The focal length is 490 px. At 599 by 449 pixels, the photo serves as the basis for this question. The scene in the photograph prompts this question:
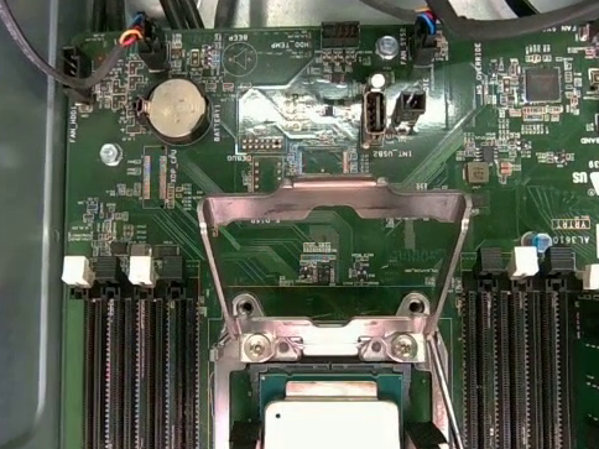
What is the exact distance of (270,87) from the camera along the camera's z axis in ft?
0.556

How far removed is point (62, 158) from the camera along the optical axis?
16.9cm

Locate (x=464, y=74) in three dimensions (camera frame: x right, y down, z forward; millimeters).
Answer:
(56, -50, 167)

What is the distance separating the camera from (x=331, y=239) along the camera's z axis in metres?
0.163

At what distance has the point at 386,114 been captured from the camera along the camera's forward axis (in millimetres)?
167

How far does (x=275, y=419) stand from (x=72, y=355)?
0.071 metres

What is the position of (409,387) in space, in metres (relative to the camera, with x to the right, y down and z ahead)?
(0.035, 0.052, 0.153)

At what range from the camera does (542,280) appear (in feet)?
0.488

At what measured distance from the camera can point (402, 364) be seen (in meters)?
0.153

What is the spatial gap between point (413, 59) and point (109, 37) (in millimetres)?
106

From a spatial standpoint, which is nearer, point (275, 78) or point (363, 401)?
point (363, 401)

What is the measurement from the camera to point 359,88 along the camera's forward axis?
0.552 ft

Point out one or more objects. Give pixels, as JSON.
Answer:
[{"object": "cpu cover", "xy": [334, 197]}]

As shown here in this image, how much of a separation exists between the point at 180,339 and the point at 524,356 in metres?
0.111

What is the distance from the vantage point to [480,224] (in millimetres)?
161

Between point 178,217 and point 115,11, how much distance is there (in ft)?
0.288

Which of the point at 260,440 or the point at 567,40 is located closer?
the point at 260,440
